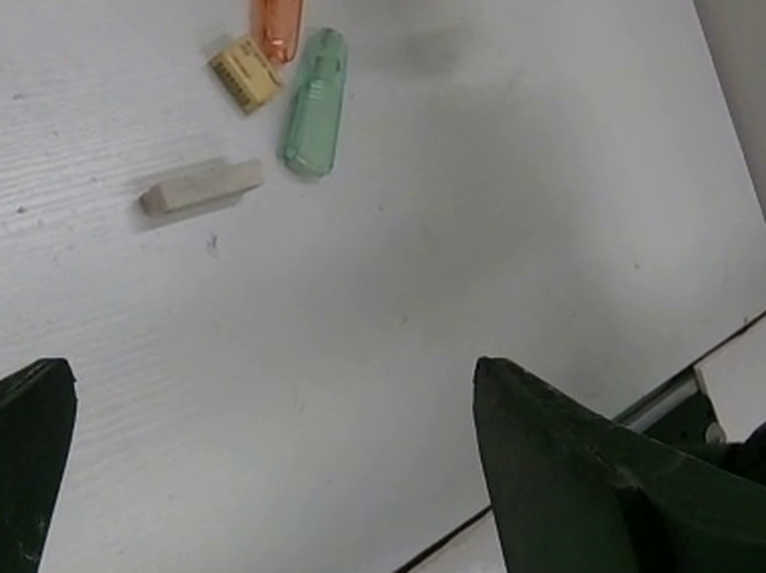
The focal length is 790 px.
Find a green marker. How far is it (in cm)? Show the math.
Location: (312, 101)
Opposite edges: (292, 98), (341, 109)
Span in the image = sqrt((341 - 292)^2 + (109 - 98)^2) = 50 px
Real span: about 2.6 cm
Distance from the camera = focal length * real span / span in the image = 790 * 2.6 / 50 = 41.1 cm
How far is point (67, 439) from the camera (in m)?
0.144
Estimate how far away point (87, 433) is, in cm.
31.7
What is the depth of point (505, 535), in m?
0.129
